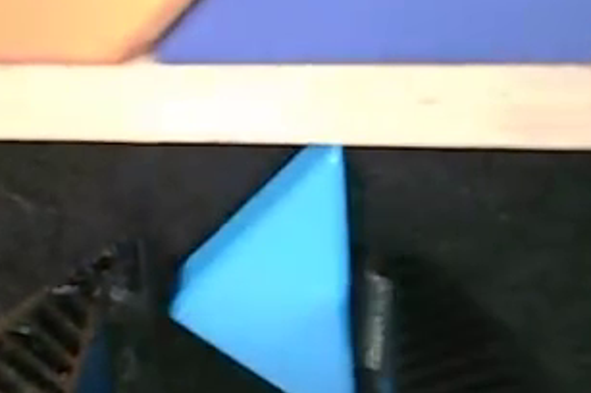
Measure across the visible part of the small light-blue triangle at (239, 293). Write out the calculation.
True size ≈ 2.6 cm
Endpoints: (173, 297), (350, 289)
Size in the image = √((350 - 173)² + (297 - 289)²) = 177 px
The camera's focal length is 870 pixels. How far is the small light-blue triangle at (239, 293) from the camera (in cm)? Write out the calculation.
Distance = focal length × true size / size in the image = 870 × 2.6 / 177 = 12.8 cm
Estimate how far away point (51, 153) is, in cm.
12.4
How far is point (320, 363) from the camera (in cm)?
13.4
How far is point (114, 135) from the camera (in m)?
0.12
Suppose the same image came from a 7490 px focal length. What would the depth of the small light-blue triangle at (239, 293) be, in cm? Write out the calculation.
Distance = focal length × true size / size in the image = 7490 × 2.6 / 177 = 110.0 cm
